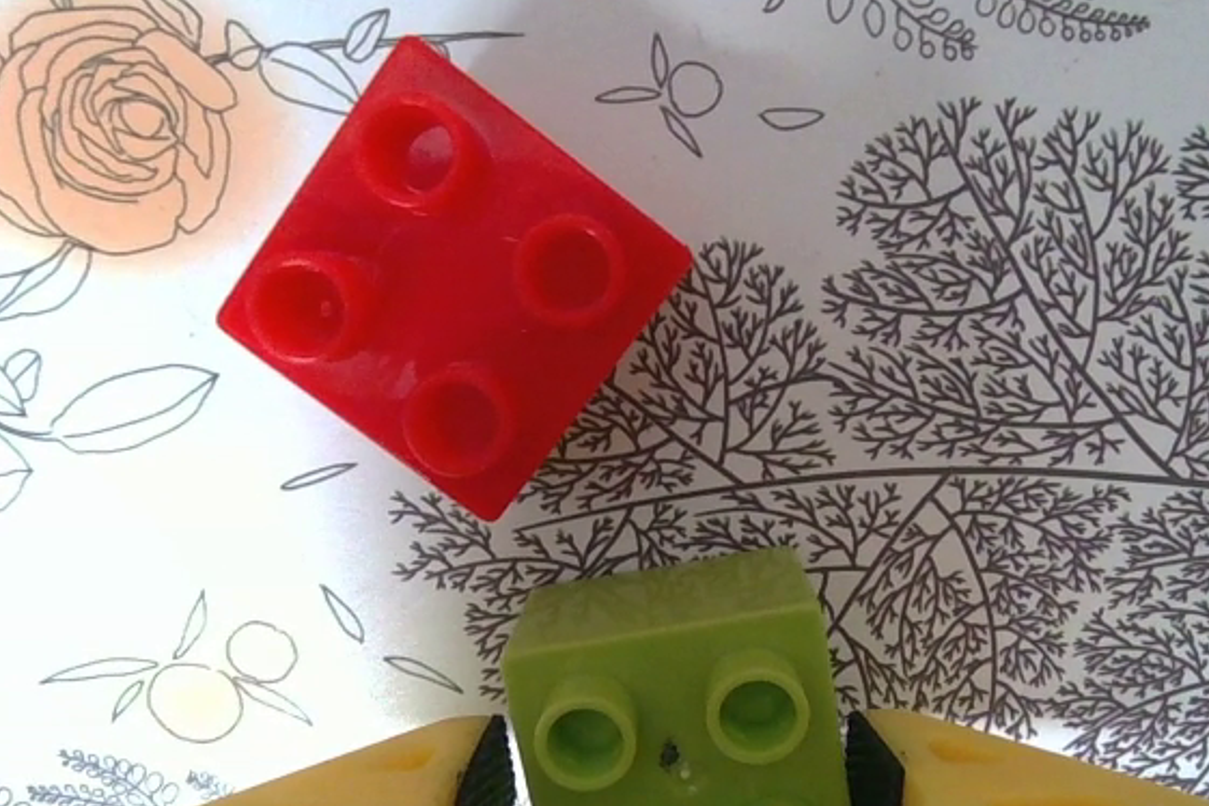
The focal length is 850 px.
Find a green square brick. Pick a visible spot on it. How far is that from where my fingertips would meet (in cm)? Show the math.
Where the fingertips would meet: at (680, 753), depth ≈ 9.3 cm
Green square brick: at (675, 714), depth ≈ 8.3 cm
Ahead = object depth − fingertip depth = 8.3 − 9.3 = -1.0 cm
Right of the fingertips ≈ -0.1 cm
Down from the fingertips ≈ -0.8 cm
Straight-line distance = √(ahead² + right² + down²) = √((-1.0)² + (-0.1)² + (-0.8)²) = 1.3 cm
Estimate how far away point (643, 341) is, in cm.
9.5
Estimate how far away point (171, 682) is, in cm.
10.2
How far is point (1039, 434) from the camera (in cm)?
9.6
